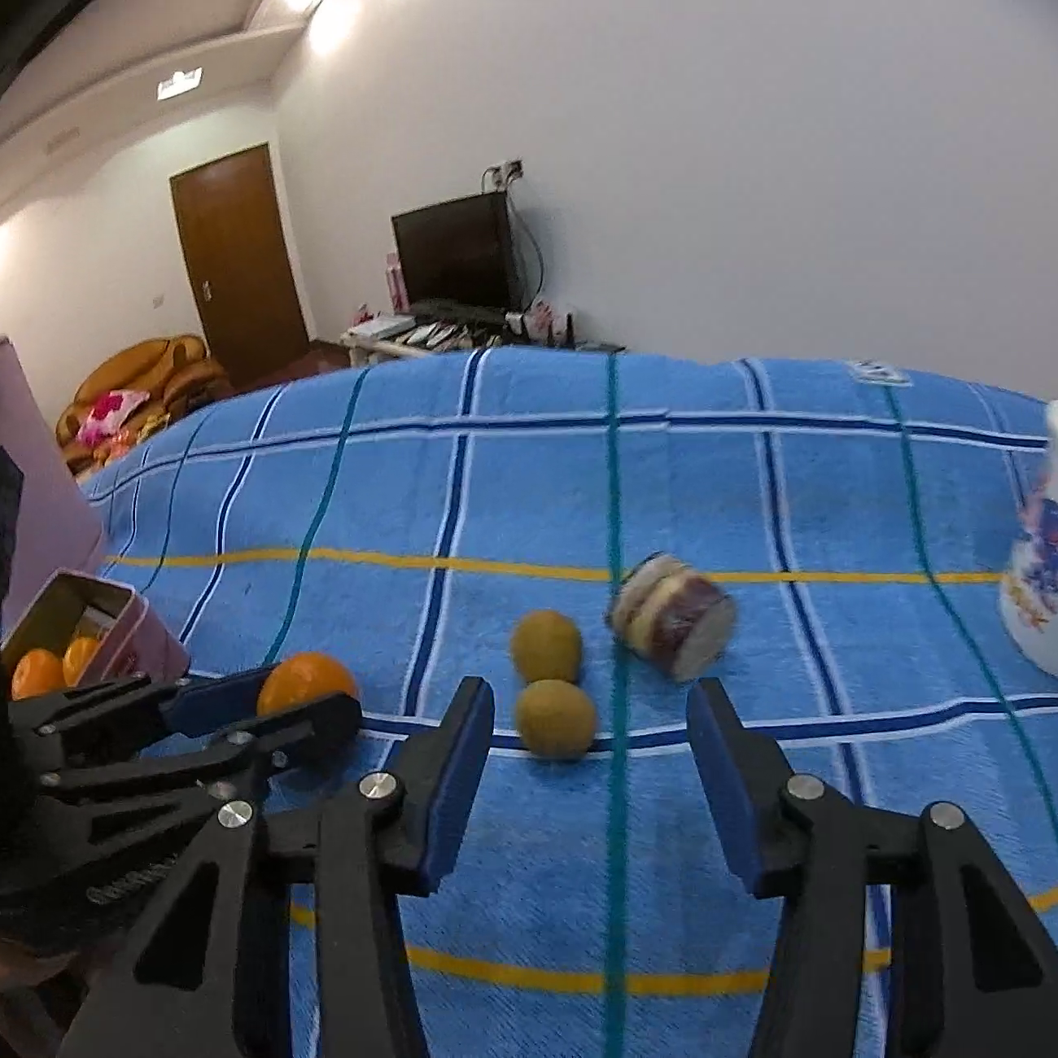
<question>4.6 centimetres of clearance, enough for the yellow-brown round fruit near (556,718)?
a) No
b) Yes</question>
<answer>b</answer>
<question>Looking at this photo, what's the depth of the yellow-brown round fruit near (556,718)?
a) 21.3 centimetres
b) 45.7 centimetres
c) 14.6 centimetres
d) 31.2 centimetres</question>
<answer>c</answer>
